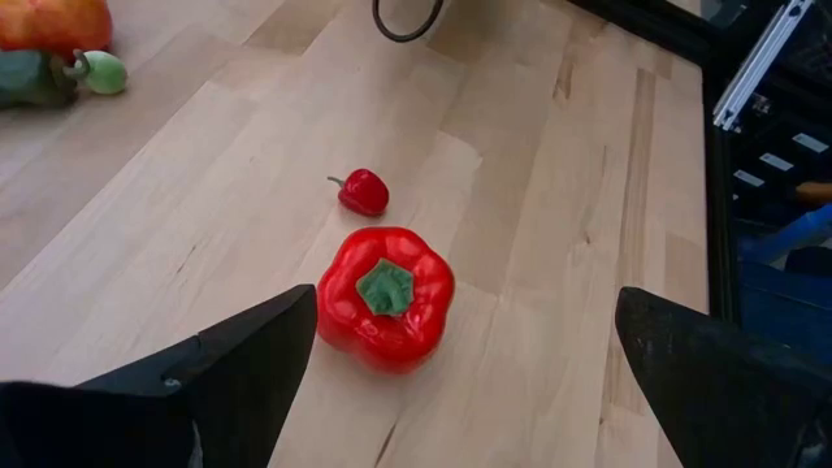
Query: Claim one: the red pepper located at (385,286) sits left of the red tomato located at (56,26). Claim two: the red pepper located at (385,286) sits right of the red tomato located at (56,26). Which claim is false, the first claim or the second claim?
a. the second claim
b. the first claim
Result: b.
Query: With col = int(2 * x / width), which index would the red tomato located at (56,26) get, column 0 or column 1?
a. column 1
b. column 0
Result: b.
